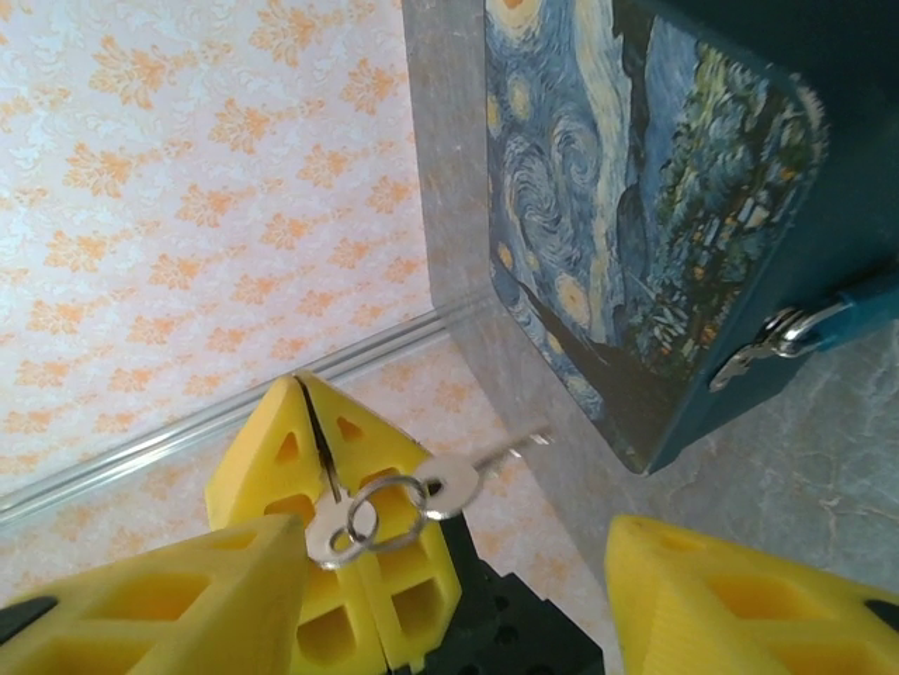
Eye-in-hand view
1. Which of the two, the dark blue swirly box at (632, 197) or the silver key at (332, 523), is farther from the gripper's fingertips right now?
The dark blue swirly box.
2. Relative position in the image: is the teal padlock at (860, 300) right or left of the silver key at (332, 523)?
Right.
3. To land on the teal padlock at (860, 300), should the dark blue swirly box at (632, 197) move up or down on screen?
Down.
4. Looking at this image, if the gripper moves 3 cm forward, will the fingertips stop short of the teal padlock at (860, 300)? (Y/N)
Y.
